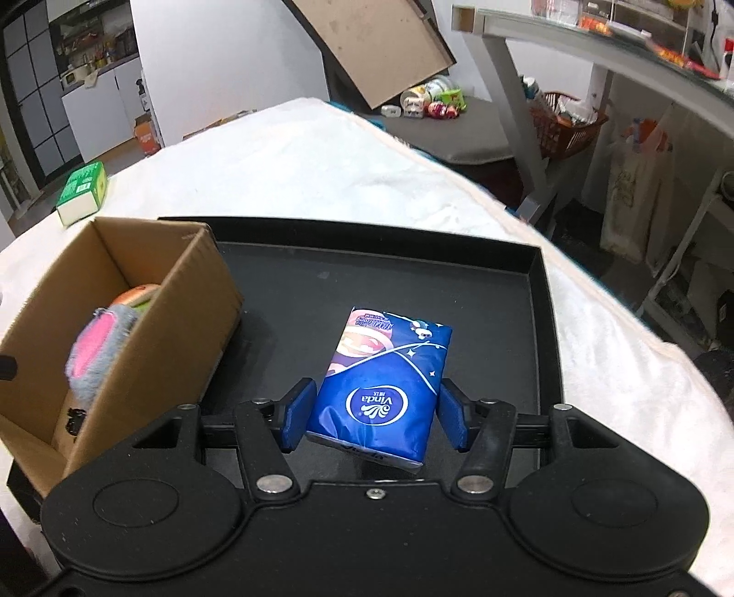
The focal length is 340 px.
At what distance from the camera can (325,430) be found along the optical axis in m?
0.123

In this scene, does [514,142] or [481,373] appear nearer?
[481,373]

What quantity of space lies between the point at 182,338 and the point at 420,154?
1.193ft

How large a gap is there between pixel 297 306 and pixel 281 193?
0.184m

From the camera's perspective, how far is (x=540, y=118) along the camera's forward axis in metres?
0.432

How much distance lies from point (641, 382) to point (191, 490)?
0.897 ft

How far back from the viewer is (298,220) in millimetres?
285

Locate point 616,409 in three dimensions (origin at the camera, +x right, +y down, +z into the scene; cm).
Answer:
(16.7, 7.3, 18.4)

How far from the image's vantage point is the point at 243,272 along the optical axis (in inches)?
11.38

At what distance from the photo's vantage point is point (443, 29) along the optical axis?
27.55 inches

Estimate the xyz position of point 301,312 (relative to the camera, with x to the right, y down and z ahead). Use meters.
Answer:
(-0.056, 0.007, 0.257)

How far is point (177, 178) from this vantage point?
0.458m

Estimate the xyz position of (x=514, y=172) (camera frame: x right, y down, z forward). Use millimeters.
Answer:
(253, -235, 547)

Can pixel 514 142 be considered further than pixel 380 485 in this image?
Yes

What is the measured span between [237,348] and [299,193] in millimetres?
210

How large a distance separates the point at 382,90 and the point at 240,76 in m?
0.963

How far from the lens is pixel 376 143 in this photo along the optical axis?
0.447m

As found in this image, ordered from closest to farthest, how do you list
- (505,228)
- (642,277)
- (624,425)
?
(624,425)
(505,228)
(642,277)

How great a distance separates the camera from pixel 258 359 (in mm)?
231

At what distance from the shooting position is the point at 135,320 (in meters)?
0.177

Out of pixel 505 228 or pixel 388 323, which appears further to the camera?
pixel 505 228

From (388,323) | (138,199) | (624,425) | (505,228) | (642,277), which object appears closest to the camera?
(388,323)

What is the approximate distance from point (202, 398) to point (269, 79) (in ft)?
5.036
